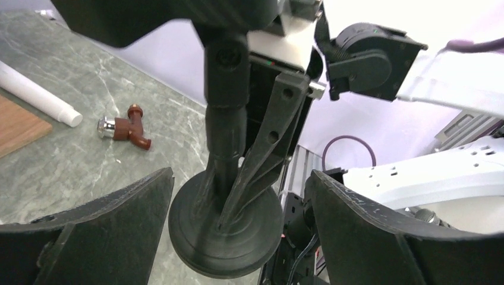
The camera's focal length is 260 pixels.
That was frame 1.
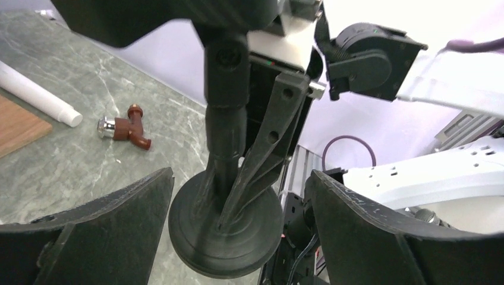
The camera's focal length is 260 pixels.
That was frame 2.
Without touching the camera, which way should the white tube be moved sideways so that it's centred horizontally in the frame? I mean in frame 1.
Right.
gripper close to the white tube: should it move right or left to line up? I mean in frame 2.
Left.
